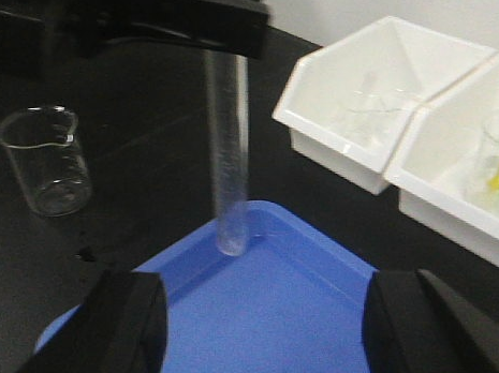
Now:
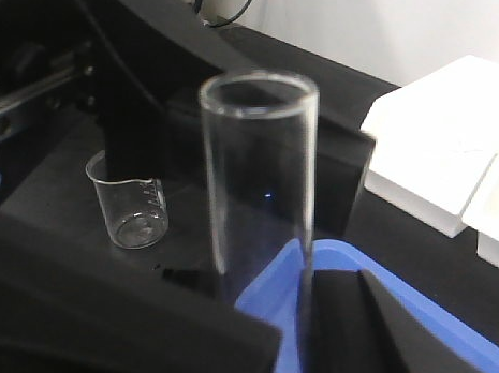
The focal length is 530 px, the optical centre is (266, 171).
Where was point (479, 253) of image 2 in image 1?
[401, 210]
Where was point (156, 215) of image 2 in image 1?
[78, 181]
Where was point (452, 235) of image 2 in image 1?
[376, 192]
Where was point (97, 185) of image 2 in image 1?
[10, 151]
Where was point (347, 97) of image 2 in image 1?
[274, 58]
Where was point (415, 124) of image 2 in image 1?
[341, 85]
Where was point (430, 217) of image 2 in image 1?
[355, 175]
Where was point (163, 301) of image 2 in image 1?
on the gripper
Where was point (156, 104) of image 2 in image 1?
moved
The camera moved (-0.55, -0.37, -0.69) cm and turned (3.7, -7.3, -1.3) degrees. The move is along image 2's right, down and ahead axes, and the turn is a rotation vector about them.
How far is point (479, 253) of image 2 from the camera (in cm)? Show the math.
Match in image 1: (401, 210)
Lens distortion: small
Corrected for the turn = (401, 210) rotated by (-3.7, 7.3, 1.3) degrees = (476, 251)
Shift in x = 476 − 479 = -3 px, too small to triangulate
Estimated depth ≈ 56.2 cm
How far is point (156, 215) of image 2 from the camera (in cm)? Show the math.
Match in image 1: (78, 181)
Lens distortion: small
Corrected for the turn = (78, 181) rotated by (-3.7, 7.3, 1.3) degrees = (150, 211)
Shift in x = 150 − 156 = -6 px, too small to triangulate
Estimated depth ≈ 59.8 cm
